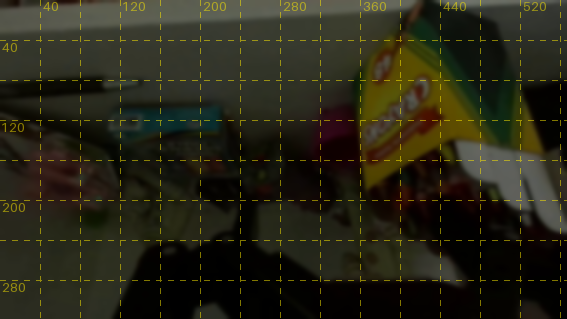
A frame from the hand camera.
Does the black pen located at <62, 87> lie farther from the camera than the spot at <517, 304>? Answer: Yes.
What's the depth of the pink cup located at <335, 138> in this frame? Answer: About 9.7 in.
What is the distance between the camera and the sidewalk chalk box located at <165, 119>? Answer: About 9.6 in.
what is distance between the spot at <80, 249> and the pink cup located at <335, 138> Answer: About 17.8 in.
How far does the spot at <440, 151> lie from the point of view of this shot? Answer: About 5.9 in.
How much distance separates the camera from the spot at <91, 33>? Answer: About 7.5 in.
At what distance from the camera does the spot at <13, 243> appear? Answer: About 15.2 in.
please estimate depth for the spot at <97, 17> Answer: About 7.4 in.
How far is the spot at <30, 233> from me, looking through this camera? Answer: About 16.1 in.
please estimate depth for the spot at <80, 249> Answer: About 19.4 in.
